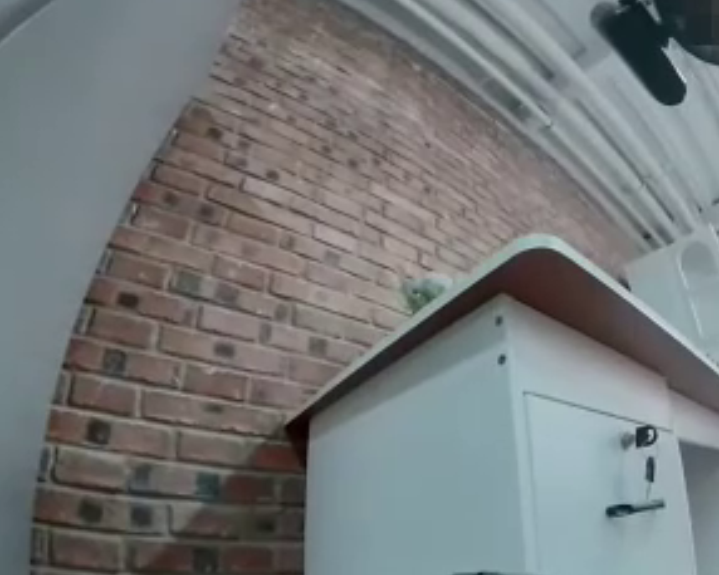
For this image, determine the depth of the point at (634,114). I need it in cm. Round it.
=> 207 centimeters
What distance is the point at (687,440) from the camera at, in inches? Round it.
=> 15 inches
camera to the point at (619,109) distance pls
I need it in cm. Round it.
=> 208 centimeters
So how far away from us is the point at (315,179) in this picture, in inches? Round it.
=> 41 inches
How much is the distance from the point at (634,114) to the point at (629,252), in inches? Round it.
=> 37 inches
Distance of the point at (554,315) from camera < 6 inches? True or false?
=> False
